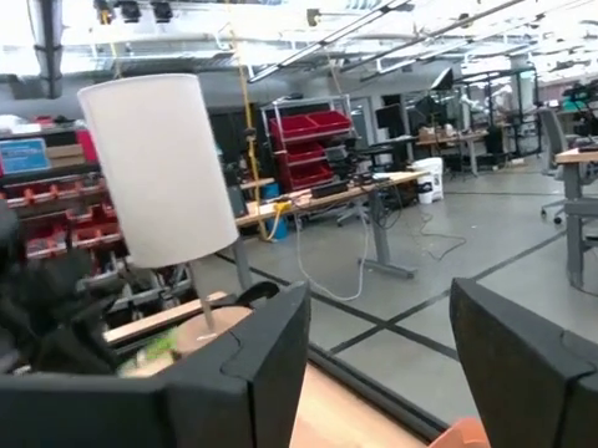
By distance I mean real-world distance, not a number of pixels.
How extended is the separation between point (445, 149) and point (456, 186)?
2.041ft

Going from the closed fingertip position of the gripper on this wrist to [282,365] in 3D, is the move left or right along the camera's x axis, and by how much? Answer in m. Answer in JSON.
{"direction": "left", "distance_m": 0.024}

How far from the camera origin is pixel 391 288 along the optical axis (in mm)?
2779

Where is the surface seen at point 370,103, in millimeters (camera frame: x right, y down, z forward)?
(960, -1595, 5287)

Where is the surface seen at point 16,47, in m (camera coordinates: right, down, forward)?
(-2.606, -1.639, 3.997)

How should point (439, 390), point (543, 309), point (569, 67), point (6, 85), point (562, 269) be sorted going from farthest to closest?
point (569, 67)
point (6, 85)
point (562, 269)
point (543, 309)
point (439, 390)

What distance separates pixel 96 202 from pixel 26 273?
5.864 feet

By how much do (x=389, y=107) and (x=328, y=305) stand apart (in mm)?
3426

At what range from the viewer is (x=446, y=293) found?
8.231 ft

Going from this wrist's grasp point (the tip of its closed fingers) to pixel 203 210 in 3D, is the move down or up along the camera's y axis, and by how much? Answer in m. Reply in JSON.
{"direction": "up", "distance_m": 0.037}

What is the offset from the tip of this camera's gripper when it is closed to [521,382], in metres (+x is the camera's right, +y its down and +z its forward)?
(0.018, 0.009, -0.040)

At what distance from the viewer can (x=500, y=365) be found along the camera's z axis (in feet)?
0.246

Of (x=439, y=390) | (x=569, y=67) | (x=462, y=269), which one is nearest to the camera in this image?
(x=439, y=390)

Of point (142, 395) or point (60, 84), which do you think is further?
point (60, 84)

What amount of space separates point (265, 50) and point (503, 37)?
3048mm

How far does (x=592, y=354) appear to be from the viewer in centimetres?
6.0

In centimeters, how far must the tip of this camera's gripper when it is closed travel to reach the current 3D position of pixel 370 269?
318.8

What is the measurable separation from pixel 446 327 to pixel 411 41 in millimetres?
4270

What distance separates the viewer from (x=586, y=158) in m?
1.912

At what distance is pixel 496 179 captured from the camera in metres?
5.306

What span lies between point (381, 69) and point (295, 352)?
5.724 meters

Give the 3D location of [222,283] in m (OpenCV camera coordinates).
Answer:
(-0.611, 0.480, 3.351)

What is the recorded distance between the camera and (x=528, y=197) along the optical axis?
4.315 meters

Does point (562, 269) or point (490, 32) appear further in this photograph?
point (490, 32)

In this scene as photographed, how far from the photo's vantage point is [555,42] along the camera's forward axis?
4.697 meters

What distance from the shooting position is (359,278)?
3.113 metres

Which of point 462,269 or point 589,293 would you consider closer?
point 589,293
